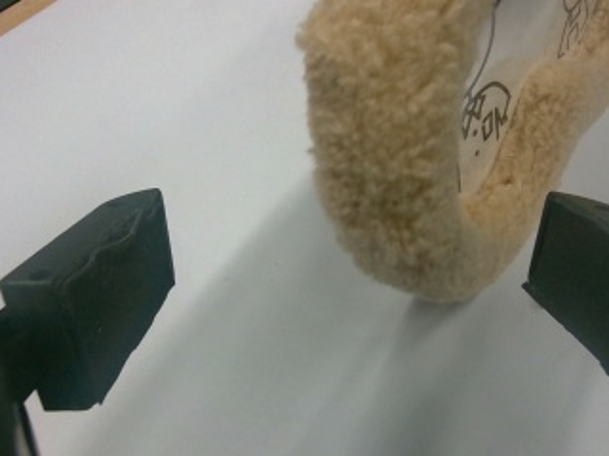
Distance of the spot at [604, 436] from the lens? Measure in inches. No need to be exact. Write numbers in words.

five inches

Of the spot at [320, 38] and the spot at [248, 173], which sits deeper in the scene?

the spot at [248, 173]

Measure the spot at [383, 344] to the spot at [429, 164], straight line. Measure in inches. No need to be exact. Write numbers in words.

four inches

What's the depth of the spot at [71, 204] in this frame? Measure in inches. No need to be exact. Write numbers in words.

nine inches

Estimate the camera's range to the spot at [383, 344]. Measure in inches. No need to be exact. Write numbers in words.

six inches

